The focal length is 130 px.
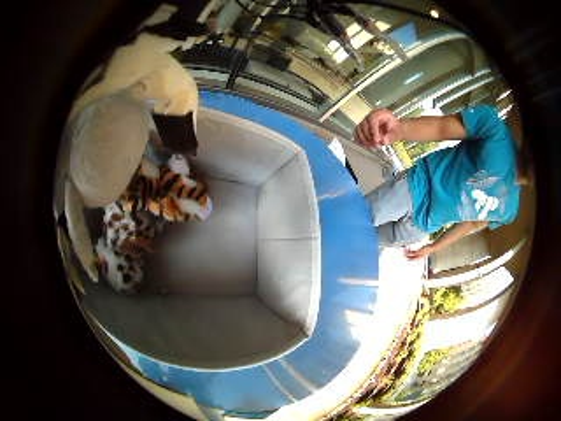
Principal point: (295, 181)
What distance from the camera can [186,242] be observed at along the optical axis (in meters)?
0.168

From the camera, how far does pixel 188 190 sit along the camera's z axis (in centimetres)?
13.8

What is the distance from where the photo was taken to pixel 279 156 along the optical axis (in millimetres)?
176

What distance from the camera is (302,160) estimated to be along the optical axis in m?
0.163

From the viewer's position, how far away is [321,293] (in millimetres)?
288

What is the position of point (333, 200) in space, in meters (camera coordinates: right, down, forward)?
(0.138, 0.022, 0.419)

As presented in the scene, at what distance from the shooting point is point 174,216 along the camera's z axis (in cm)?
11.3

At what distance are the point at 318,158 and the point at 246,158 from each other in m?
0.314

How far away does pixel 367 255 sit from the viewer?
0.452 m

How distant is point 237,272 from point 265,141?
0.701 ft

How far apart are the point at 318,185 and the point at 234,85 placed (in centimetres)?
125.8

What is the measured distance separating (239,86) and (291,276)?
145.1 centimetres

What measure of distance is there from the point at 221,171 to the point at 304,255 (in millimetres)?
182

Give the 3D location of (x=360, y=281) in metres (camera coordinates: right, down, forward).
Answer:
(0.249, 0.317, 0.387)

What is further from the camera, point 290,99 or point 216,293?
point 290,99

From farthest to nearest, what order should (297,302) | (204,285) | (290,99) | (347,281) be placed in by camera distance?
(290,99) → (347,281) → (204,285) → (297,302)

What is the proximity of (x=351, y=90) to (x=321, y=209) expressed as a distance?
1593mm

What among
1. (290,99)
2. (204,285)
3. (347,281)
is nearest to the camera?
(204,285)

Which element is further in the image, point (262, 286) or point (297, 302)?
point (262, 286)

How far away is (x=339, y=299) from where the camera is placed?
1.028ft

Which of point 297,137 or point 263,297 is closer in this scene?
point 263,297

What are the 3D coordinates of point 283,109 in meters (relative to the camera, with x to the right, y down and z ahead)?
(-0.092, -0.896, 1.242)

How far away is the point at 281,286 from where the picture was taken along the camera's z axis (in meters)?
0.152
